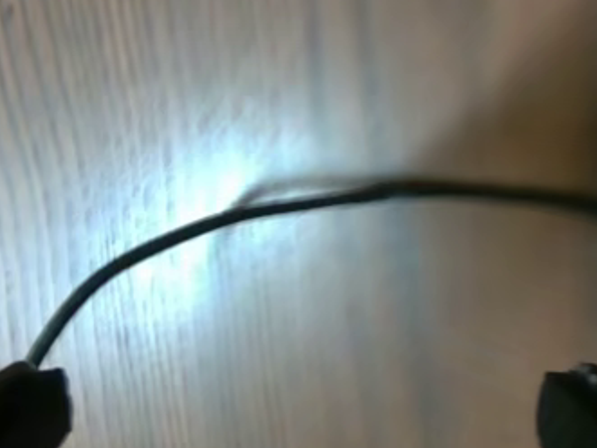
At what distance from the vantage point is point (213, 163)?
206mm

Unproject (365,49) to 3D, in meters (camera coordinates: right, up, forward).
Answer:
(0.021, 0.055, 0.182)

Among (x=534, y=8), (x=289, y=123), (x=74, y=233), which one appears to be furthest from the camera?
(x=74, y=233)

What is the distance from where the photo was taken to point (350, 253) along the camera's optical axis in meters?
0.20

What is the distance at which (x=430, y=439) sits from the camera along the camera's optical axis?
0.21m

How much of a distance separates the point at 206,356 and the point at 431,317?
8.6 cm

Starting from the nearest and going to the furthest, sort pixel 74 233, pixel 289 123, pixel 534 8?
pixel 534 8
pixel 289 123
pixel 74 233

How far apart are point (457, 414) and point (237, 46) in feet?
0.47

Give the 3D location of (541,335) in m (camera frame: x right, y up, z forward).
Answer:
(0.077, -0.035, 0.187)

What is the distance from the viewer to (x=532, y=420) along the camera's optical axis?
0.638ft

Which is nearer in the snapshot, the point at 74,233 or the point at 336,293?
the point at 336,293

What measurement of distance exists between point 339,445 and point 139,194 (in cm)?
11.7

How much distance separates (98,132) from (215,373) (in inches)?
3.94

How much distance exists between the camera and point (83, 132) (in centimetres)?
21.8

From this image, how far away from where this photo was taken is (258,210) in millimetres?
205

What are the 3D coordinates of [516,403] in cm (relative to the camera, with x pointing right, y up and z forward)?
(7.2, -5.9, 19.5)

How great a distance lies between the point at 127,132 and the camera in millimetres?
213

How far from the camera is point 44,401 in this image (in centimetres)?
9.8

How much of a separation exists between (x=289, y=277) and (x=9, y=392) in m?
0.13

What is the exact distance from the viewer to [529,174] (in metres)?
0.18

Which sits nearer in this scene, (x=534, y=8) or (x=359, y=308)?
(x=534, y=8)

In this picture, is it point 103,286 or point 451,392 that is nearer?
point 451,392

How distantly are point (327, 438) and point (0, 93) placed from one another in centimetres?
18.0
